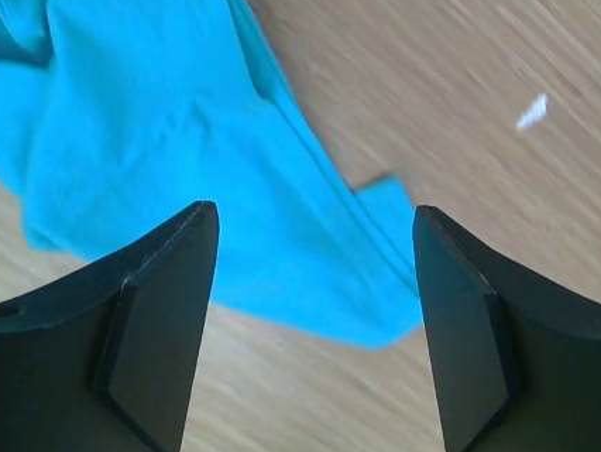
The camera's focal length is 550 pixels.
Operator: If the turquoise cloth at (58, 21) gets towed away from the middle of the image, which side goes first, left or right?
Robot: Left.
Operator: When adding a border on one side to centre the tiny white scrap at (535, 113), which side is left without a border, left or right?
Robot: Left.
